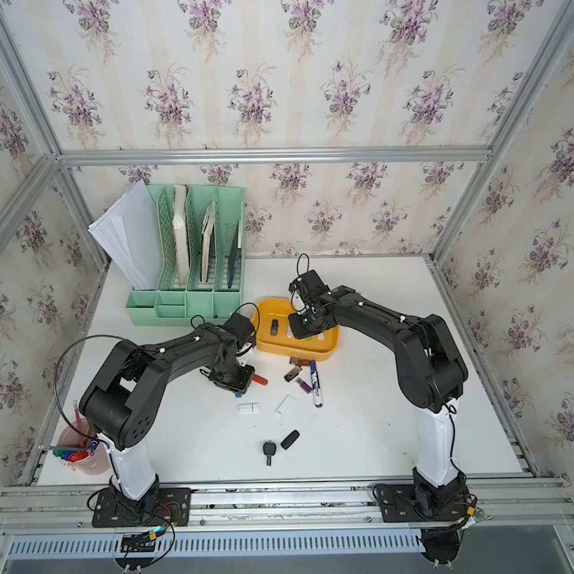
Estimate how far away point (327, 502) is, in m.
0.764
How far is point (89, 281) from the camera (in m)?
1.195
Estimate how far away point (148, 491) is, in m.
0.641
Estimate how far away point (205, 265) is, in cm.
109.7
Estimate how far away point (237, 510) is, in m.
0.755
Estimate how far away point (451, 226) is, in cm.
115.8
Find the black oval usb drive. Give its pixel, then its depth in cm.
(290, 438), 83.5 cm
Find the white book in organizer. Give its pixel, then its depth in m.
(182, 259), 1.044 m
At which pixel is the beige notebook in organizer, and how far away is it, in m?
(208, 222), 1.027 m
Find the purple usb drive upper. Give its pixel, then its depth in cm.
(302, 384), 92.7 cm
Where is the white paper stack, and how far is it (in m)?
(128, 230), 0.965 m
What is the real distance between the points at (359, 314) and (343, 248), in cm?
64.9
